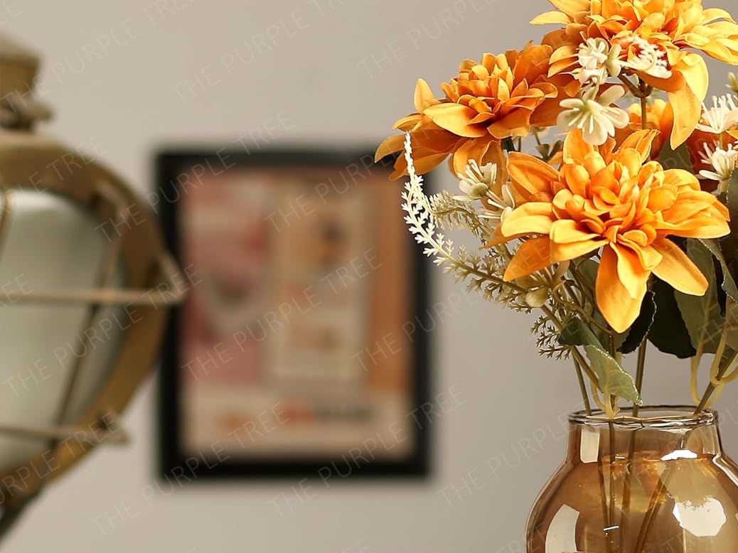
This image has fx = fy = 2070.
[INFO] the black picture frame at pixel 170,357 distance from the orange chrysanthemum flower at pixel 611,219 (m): 1.47
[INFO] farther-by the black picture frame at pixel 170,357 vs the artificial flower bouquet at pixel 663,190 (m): 1.40
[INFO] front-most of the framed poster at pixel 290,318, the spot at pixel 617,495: spot at pixel 617,495
